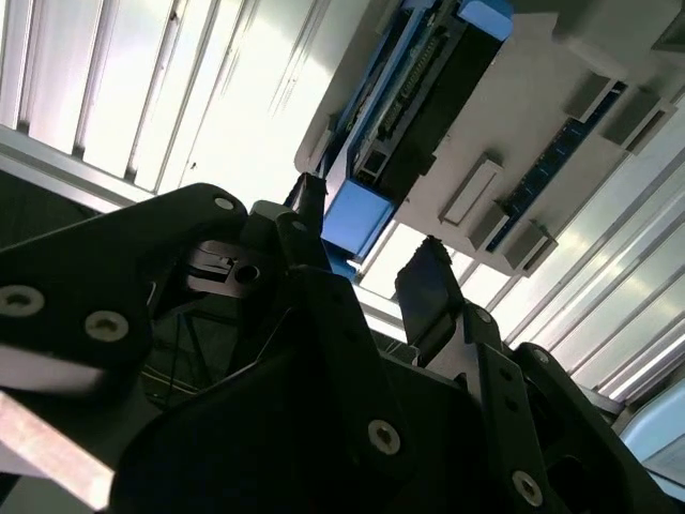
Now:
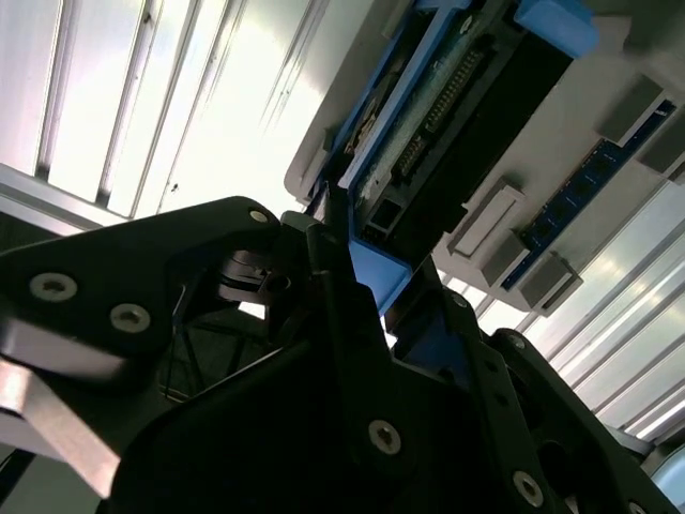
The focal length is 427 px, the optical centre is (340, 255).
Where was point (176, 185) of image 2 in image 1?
[194, 164]
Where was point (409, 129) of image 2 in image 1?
[391, 99]
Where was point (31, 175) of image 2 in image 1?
[68, 153]
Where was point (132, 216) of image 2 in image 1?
[155, 191]
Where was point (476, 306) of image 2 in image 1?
[464, 272]
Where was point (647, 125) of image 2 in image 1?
[604, 103]
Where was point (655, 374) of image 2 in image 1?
[627, 333]
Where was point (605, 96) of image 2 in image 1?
[570, 79]
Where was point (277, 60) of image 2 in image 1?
[285, 52]
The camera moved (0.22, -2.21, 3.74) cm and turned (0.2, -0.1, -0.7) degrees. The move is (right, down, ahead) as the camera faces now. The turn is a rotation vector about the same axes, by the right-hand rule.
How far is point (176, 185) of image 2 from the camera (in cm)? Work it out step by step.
In image 1: (194, 164)
Lens distortion: small
Corrected for the turn = (194, 164) rotated by (-0.2, 0.1, 0.7) degrees = (196, 164)
Disparity in y = 164 − 185 = -21 px
Pixels from centre = 164 − 255 = -91 px
Depth = (focal length × move down − pixels from centre × move ahead) / disparity = (427 × (-2.21) − (-91) × 3.74) / (-21) = (-943.67 − (-340.34)) / (-21) = -603.33 / (-21) = 28.7 cm
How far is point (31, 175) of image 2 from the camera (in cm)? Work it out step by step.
In image 1: (68, 153)
Lens distortion: small
Corrected for the turn = (68, 153) rotated by (-0.2, 0.1, 0.7) degrees = (71, 151)
Disparity in x = 71 − 31 = 40 px
Pixels from centre = 71 − 340 = -269 px
Depth = (focal length × move right − pixels from centre × move ahead) / disparity = (427 × 0.22 − (-269) × 3.74) / 40 = (93.94 − (-1006.06)) / 40 = 1100 / 40 = 27.5 cm
